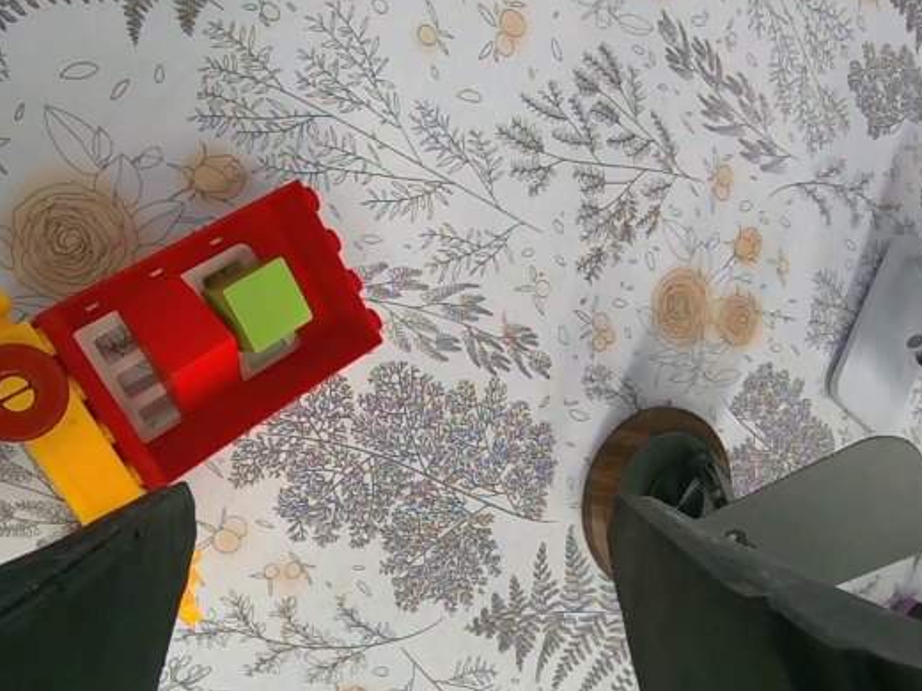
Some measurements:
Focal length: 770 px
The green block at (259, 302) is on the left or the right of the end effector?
left
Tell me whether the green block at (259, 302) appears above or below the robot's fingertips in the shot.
above
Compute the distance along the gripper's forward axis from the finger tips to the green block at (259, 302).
11.6 cm
